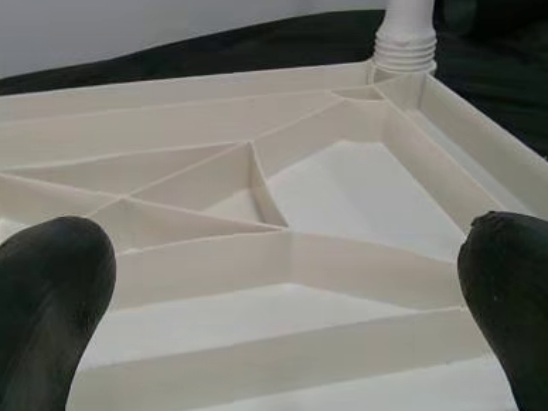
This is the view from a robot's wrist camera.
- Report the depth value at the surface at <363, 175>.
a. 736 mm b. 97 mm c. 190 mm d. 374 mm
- d
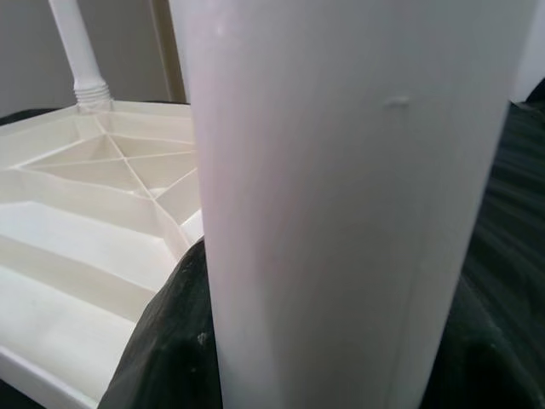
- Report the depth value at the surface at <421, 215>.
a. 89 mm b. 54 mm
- b
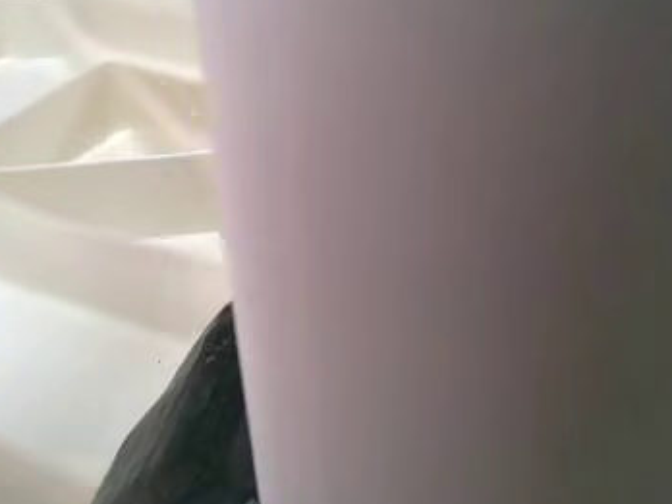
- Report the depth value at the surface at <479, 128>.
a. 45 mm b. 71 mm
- a
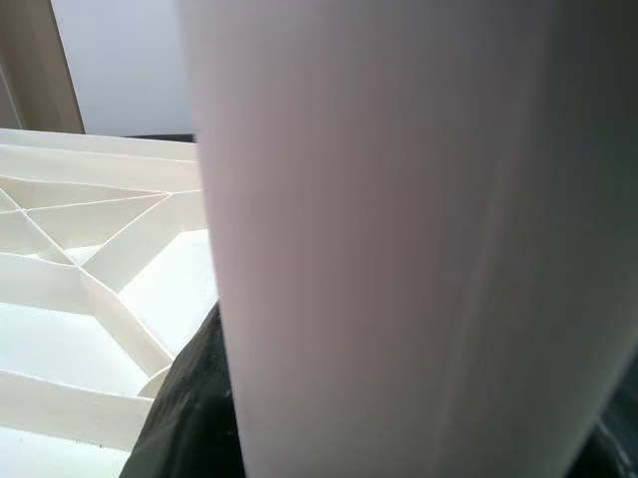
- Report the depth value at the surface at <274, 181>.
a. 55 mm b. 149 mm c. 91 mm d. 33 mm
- a
